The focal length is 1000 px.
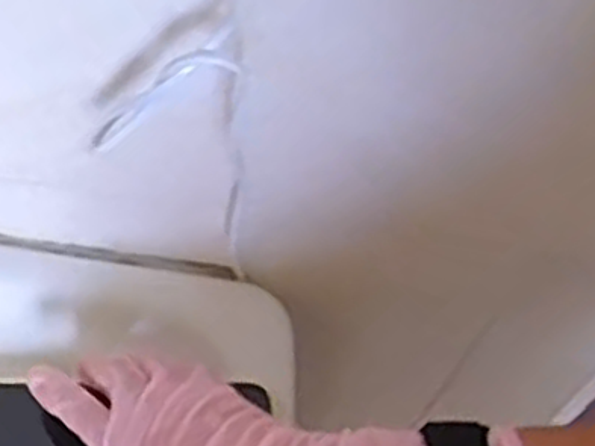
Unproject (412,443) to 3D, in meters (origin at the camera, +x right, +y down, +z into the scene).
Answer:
(0.042, 0.086, 0.427)

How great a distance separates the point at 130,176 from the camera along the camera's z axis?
0.512m

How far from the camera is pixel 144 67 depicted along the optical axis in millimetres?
450

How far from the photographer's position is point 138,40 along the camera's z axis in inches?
17.18

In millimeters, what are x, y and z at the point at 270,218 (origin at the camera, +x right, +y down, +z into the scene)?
(-15, -3, 534)

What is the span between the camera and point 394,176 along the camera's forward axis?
52.1 cm

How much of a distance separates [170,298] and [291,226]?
0.266 ft

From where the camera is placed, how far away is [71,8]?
0.421 metres

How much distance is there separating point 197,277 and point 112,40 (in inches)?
6.95

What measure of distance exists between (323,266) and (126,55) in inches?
7.12

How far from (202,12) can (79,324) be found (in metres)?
0.209

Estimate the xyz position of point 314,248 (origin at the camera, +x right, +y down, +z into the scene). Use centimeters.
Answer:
(0.7, 1.3, 55.7)

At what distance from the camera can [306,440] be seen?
0.429 meters

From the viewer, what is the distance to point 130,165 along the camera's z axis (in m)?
0.506

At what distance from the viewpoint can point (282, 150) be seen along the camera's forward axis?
1.617 ft

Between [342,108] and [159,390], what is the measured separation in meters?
0.156

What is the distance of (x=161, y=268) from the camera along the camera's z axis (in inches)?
22.43
